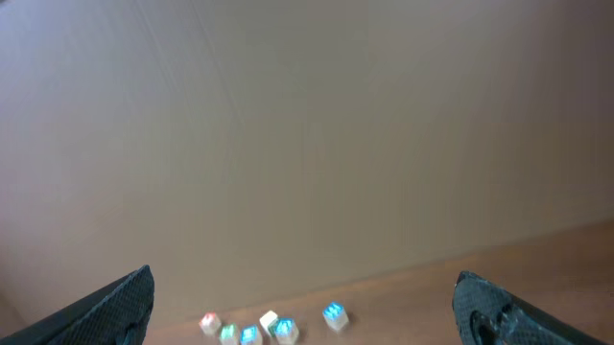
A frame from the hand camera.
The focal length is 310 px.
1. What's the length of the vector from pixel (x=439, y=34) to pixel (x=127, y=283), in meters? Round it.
That's roughly 0.53 meters.
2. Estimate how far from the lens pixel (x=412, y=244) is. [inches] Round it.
Pixel (x=412, y=244) sits about 24 inches away.
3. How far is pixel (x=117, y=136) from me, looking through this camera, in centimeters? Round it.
Pixel (x=117, y=136) sits about 61 centimeters away.
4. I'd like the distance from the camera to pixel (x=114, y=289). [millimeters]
77 millimeters.
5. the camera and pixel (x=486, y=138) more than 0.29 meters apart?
Yes.
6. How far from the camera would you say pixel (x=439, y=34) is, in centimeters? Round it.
I'd say 48 centimeters.
